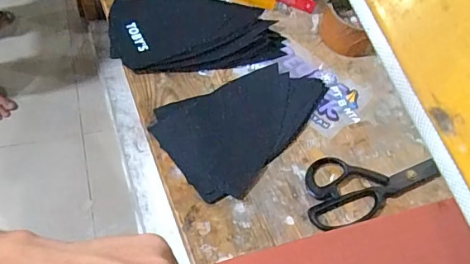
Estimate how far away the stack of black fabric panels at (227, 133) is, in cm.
53.8
